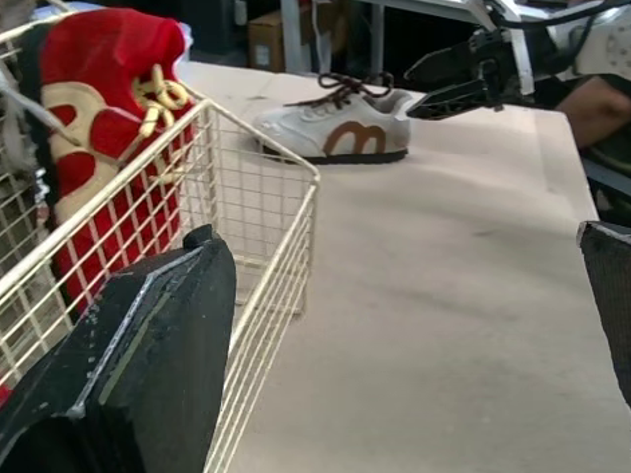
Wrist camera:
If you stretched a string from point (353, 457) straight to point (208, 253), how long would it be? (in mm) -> 221 mm
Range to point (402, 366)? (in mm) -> 326 mm
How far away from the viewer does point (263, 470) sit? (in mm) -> 270 mm
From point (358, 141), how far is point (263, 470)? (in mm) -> 324 mm
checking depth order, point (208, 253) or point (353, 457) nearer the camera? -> point (208, 253)
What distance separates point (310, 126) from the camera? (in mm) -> 509 mm
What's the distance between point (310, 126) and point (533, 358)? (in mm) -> 296 mm
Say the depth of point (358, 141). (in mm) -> 506 mm
